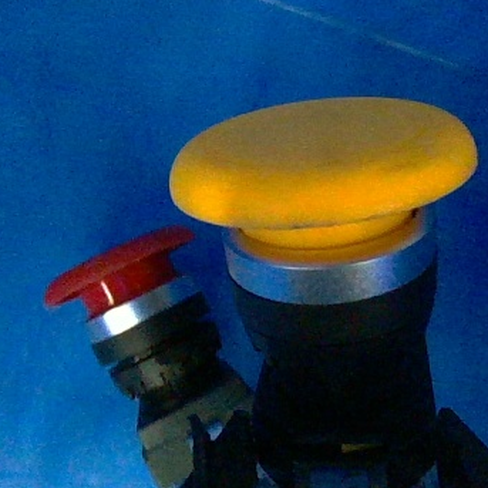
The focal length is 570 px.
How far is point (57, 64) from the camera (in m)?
0.185
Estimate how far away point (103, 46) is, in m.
0.189
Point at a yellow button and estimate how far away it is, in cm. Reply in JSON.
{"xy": [319, 174], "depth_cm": 6.8}
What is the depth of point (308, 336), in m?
0.076
